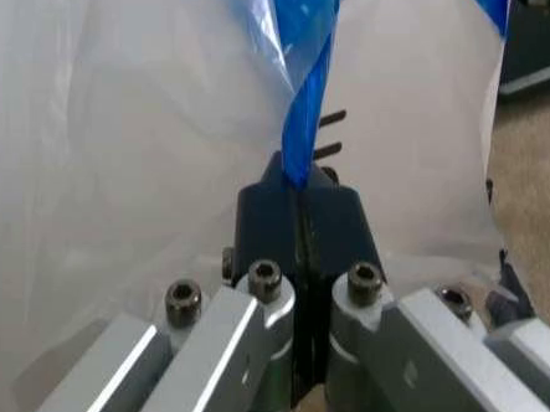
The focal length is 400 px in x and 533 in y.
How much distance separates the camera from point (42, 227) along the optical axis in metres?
0.31

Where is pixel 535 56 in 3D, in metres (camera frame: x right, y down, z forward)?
(0.561, -0.243, 0.879)

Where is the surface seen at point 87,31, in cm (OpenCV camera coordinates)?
(-13.3, -9.2, 27.4)

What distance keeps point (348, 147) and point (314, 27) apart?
35.7 cm

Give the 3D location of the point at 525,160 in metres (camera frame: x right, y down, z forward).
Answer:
(0.502, -0.069, 0.828)

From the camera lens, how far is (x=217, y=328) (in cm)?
7.5

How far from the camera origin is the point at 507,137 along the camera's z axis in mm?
878

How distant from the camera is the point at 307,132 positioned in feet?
0.42

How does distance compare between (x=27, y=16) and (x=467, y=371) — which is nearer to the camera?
(x=467, y=371)

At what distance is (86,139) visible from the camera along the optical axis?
0.30 meters

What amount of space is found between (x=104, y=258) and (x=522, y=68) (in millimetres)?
890

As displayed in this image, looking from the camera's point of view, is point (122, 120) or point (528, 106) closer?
point (122, 120)

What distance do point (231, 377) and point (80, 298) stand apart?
0.32 m

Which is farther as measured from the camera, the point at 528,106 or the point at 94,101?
the point at 528,106

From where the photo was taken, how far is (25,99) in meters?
0.27

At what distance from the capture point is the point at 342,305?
0.09m

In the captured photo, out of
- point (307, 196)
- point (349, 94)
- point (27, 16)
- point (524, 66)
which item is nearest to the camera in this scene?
point (307, 196)

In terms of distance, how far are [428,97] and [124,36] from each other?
0.40 m

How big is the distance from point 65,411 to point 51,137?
266 mm

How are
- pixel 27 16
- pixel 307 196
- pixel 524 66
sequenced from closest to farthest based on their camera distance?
pixel 307 196, pixel 27 16, pixel 524 66

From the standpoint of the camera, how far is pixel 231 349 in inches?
2.80

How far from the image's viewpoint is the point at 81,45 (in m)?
0.28

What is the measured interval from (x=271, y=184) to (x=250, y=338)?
0.179 ft
